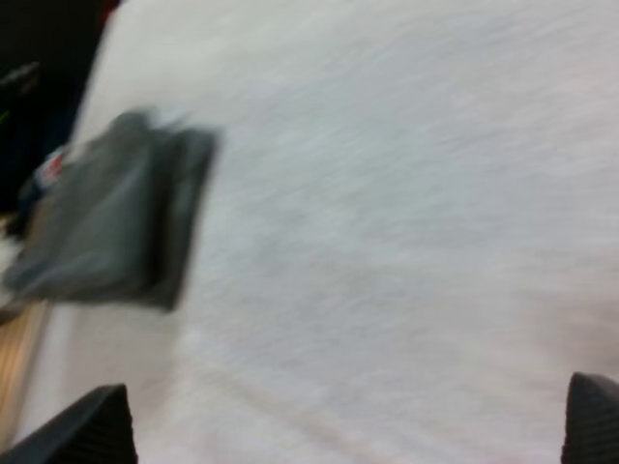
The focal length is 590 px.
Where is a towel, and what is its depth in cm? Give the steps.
Pixel: (107, 233)
Opposite edges: (88, 302), (135, 111)
Span in pixels = √((135 − 88)² + (302 − 111)²) = 197 px
Real span ≈ 16.0 cm
Depth = focal length × real span ÷ span in pixels = 590 × 16.0 ÷ 197 = 47.9 cm
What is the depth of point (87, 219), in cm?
50.8
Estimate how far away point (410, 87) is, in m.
0.380
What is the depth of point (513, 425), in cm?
30.0
